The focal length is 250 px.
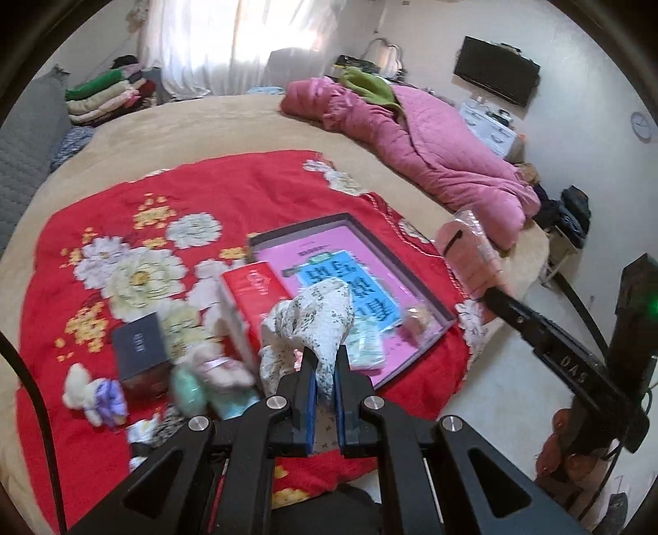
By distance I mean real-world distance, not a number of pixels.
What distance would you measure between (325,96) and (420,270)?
2.927ft

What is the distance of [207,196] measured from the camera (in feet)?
1.623

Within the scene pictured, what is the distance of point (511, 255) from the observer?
2.039 ft

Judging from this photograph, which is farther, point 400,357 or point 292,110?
point 292,110

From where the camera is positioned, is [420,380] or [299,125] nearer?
[420,380]

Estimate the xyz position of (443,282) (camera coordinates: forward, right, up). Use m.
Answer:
(0.469, 0.233, 0.010)

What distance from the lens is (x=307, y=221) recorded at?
0.459 meters

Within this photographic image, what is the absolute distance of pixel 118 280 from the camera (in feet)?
1.073

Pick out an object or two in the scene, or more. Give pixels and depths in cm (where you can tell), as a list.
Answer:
- red box [255, 301]: 26.7 cm
- blue label [354, 284]
- dark box [140, 350]: 22.4 cm
- red flower blanket [247, 198]: 51.8 cm
- pink quilt [432, 152]: 71.9 cm
- dark tray [406, 280]: 43.9 cm

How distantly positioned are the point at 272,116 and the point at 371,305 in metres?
1.070

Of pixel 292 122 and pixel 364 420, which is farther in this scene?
pixel 292 122

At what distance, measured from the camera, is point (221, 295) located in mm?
279

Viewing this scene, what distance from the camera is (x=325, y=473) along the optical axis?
234mm

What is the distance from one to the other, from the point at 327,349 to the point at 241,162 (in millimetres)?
658

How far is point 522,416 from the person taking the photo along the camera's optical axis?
2.595 ft

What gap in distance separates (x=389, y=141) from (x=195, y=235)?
72.9cm

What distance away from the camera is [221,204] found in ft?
1.604

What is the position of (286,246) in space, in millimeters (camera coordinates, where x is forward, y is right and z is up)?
(439, -72, 72)
